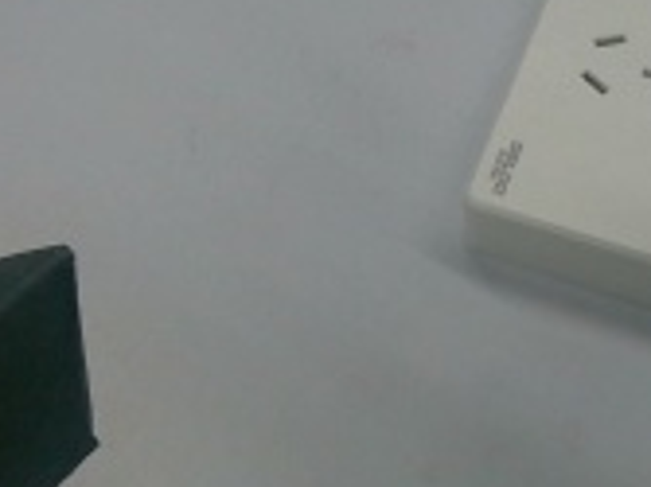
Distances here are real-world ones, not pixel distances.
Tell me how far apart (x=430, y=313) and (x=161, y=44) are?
12.1 centimetres

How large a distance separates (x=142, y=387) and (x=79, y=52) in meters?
0.112

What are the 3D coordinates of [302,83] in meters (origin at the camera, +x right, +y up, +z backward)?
(-0.006, 0.046, -0.247)

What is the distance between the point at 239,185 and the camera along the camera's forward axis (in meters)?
0.236

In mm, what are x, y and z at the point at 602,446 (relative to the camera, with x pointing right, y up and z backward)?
(63, -46, -188)

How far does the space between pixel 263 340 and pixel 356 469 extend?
40 millimetres

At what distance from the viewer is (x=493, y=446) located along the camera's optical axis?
19.2 centimetres

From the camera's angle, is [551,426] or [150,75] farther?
[150,75]

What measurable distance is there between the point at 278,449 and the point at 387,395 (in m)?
0.028

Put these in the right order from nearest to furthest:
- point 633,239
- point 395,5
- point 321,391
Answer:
point 633,239 < point 321,391 < point 395,5

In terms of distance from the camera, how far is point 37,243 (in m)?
0.238

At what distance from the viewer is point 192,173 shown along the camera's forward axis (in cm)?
23.9

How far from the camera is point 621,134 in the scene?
0.640ft

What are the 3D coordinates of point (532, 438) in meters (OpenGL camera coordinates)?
(0.047, -0.045, -0.191)

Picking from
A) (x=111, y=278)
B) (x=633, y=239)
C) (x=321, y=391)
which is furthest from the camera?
(x=111, y=278)

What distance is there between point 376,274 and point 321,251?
16mm

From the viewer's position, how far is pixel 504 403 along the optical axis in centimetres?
19.6

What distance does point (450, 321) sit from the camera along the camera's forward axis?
0.208 metres

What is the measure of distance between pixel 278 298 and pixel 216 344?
0.063 feet

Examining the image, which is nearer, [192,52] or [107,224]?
[107,224]

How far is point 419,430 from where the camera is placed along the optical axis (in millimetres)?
197

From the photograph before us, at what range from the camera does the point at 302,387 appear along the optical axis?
0.678 ft

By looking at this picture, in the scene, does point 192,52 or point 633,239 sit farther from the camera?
point 192,52
